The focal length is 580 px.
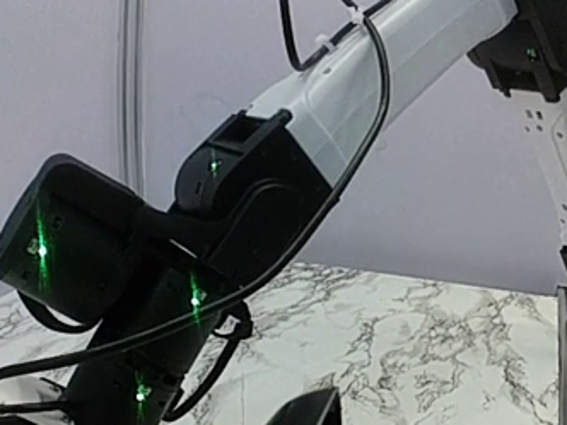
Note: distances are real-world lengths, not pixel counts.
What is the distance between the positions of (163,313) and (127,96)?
0.79 metres

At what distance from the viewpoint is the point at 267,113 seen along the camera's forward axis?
30.5 centimetres

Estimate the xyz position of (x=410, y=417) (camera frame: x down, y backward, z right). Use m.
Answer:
(0.170, -0.448, 0.103)

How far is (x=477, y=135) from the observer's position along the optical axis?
76.3 cm

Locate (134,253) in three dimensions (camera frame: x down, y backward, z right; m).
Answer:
(0.018, -0.265, -0.070)

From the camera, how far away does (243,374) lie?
1.732 ft

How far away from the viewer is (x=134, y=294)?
0.906 ft

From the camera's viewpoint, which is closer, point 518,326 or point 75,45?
point 518,326

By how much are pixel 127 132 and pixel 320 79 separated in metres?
0.76

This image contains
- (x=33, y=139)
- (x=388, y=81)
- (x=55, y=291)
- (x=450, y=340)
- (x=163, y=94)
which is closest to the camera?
(x=55, y=291)

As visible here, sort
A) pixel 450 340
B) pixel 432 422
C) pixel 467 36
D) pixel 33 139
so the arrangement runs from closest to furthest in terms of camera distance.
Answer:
1. pixel 467 36
2. pixel 432 422
3. pixel 450 340
4. pixel 33 139

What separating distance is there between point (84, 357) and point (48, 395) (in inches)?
1.71

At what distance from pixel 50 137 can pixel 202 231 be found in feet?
2.19

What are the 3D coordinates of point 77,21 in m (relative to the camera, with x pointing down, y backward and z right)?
(-0.309, -0.864, -0.336)

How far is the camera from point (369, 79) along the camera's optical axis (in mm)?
305

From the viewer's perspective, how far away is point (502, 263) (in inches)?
30.62

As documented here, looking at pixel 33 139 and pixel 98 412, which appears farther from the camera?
pixel 33 139

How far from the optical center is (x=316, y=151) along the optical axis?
0.30 m

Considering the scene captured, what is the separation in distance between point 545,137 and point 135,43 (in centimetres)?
76.2

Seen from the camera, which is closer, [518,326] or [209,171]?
[209,171]

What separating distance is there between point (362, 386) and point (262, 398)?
0.305ft

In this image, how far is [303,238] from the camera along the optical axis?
28.9cm

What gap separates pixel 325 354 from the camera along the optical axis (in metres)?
0.57
